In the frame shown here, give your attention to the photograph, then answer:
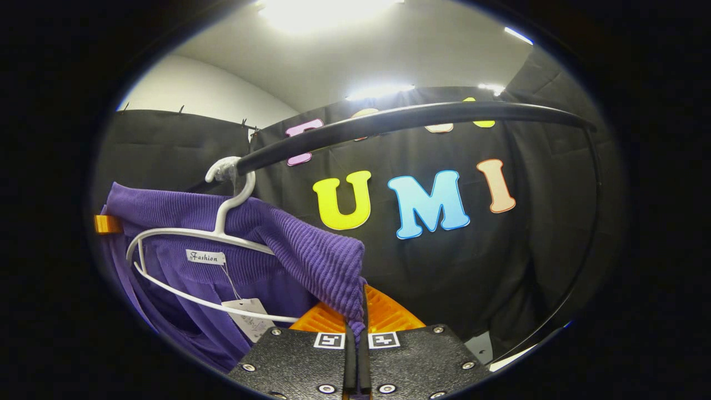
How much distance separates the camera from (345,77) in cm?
201.6

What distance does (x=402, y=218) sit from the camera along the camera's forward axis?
78.0cm

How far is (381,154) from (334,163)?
0.259 meters

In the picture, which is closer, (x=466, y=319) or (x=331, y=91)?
(x=466, y=319)

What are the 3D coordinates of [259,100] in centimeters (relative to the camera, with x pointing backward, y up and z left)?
(-171.3, 155.0, 128.1)

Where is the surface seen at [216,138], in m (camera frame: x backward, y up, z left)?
(-0.890, 0.534, 0.995)

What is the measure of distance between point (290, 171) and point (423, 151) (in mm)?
772

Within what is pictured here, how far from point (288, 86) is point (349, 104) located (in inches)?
71.10

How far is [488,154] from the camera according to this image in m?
0.708

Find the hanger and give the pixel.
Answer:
(223, 221)

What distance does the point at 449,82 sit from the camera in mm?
2082

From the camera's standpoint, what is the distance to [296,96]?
2250mm

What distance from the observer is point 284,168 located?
1.036 m

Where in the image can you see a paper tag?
(253,326)

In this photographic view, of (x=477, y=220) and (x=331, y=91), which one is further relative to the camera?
(x=331, y=91)

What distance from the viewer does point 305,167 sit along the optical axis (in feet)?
3.261

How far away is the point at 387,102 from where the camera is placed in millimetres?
920

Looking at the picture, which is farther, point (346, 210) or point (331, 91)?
point (331, 91)

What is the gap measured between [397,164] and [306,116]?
74.3cm
